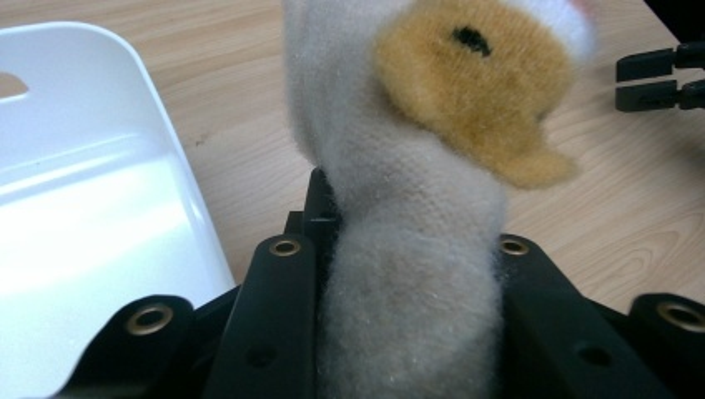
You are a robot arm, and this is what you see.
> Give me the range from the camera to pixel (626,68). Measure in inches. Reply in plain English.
The distance between the camera and pixel (626,68) comes out to 13.1 in.
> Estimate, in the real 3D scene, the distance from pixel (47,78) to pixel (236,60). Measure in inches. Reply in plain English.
The distance of pixel (47,78) from pixel (236,60) is about 5.2 in.
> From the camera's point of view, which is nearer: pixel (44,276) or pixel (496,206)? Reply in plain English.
Of pixel (44,276) and pixel (496,206), the shallower in depth is pixel (496,206).
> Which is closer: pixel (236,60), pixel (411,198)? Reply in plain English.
Comparing pixel (236,60) with pixel (411,198), the nearer to the camera is pixel (411,198).
